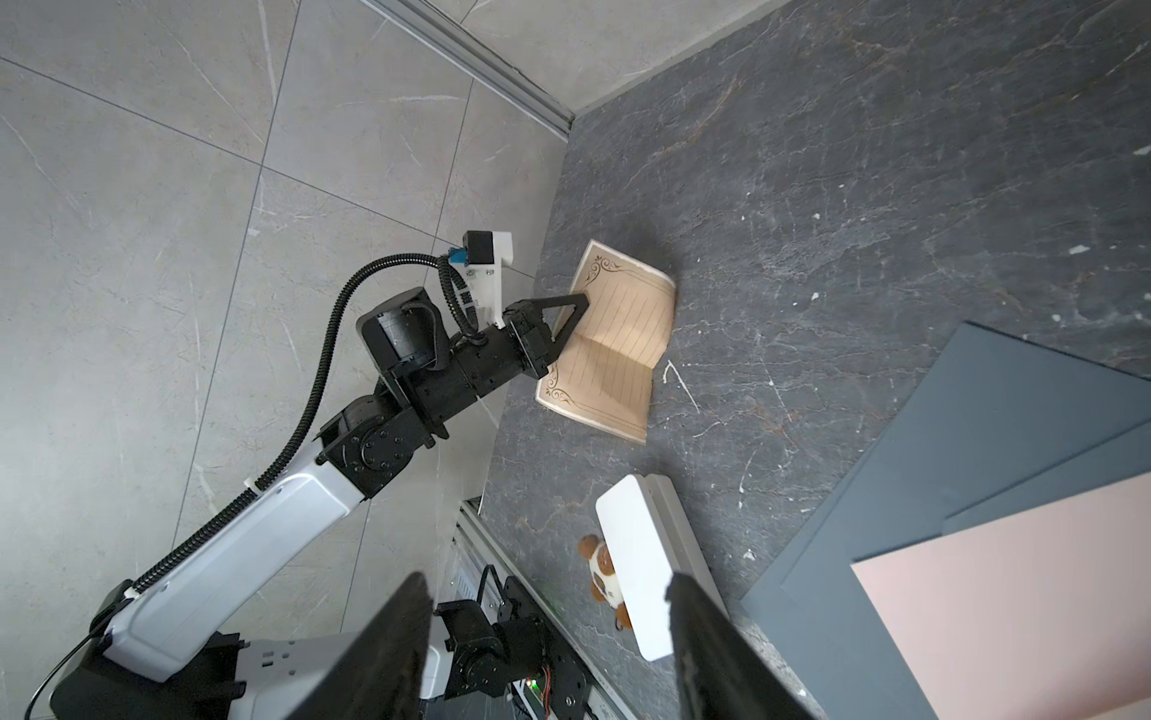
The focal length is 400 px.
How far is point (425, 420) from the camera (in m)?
0.373
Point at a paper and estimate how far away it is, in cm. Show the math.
Position in the image: (597, 383)
Endpoints: (587, 424), (643, 263)
Size in pixels = sqrt((643 - 587)**2 + (424 - 263)**2) = 170 px
Physical size ~ 17.8 cm
Depth = focal length * physical size / size in pixels = 400 * 17.8 / 170 = 41.9 cm
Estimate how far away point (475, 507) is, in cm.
78.0
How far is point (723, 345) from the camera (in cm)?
40.8
